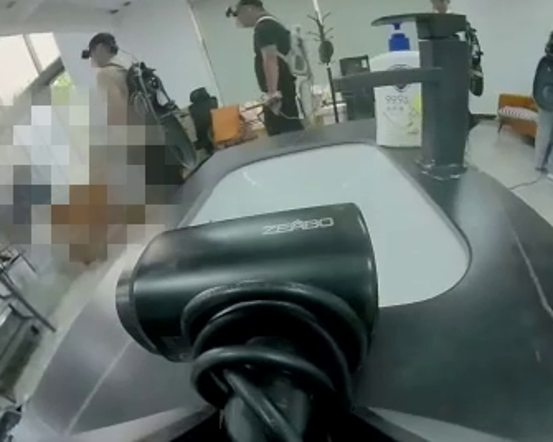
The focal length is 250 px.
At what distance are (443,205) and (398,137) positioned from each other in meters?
0.192

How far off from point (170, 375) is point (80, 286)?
266.8 centimetres

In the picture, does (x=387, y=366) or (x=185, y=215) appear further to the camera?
(x=185, y=215)

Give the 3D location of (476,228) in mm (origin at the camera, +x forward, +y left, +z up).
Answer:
(191, -179, 3)

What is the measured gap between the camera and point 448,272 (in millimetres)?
162

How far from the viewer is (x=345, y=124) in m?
0.614

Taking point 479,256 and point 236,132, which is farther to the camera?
point 236,132

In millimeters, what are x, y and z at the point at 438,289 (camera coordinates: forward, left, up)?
(153, -115, -43)

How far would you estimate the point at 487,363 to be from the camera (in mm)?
96

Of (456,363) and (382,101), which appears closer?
(456,363)

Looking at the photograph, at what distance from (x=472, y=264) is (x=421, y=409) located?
0.121 meters

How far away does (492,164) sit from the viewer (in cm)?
199.3

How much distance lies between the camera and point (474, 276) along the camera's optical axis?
0.489 ft

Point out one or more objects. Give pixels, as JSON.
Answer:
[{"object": "black hair dryer", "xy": [250, 274]}]

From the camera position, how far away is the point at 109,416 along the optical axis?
12.3 centimetres

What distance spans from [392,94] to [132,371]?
0.455 m

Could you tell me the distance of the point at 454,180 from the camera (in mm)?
268

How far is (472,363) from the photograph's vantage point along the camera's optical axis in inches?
3.92
